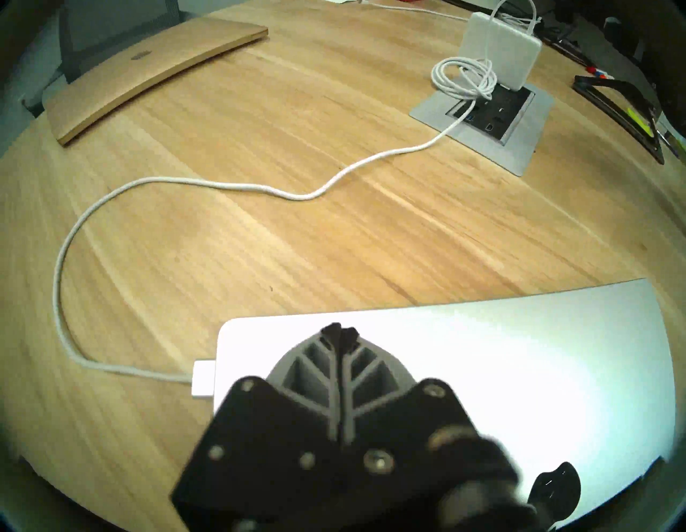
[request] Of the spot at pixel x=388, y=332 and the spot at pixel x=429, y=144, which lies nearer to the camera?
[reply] The spot at pixel x=388, y=332.
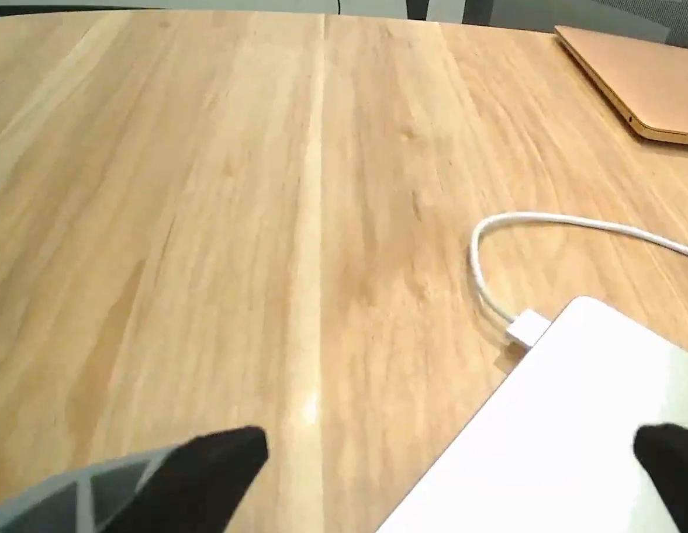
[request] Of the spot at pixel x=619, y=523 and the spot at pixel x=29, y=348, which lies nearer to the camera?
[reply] The spot at pixel x=619, y=523.
